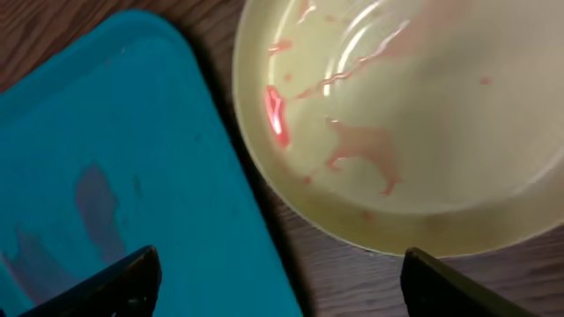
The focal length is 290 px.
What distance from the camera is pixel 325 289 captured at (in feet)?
0.716

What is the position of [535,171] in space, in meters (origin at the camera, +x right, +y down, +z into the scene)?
(0.139, 0.008, 0.154)

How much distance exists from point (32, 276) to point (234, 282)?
0.917 feet

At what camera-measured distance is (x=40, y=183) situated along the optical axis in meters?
0.285

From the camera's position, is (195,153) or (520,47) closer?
(520,47)

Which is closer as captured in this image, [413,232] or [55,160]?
[413,232]

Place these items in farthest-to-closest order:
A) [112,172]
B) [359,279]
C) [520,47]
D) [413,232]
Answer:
[112,172], [359,279], [413,232], [520,47]

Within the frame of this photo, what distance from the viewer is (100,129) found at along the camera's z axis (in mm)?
240

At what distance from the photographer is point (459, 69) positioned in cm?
15.2

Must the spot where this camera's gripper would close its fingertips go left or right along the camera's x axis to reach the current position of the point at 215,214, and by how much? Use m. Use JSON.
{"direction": "left", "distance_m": 0.051}

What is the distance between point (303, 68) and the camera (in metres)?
0.170

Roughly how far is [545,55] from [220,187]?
0.206m

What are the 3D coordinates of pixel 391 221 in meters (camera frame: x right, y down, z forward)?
(0.071, 0.040, 0.180)

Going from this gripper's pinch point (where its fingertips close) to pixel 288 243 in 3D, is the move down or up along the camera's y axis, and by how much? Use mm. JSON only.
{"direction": "down", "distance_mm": 31}

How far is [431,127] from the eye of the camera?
16.4cm

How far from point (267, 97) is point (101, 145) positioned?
0.164 metres

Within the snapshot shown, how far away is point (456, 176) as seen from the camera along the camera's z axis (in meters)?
0.167

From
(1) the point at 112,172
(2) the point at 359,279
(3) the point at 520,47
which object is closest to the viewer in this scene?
(3) the point at 520,47

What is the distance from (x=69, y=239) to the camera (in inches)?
11.72

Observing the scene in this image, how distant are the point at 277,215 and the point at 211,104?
3.66 inches

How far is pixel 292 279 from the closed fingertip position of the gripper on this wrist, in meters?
0.145

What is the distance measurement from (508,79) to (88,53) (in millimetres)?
272

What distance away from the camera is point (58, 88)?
240 millimetres

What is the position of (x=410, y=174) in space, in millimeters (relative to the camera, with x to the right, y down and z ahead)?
(81, 11, 176)

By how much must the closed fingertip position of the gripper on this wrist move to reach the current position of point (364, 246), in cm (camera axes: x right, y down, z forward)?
(5.1, 1.8, 7.6)

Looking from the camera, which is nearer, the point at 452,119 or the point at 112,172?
the point at 452,119

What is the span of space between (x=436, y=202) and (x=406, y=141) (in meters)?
0.043
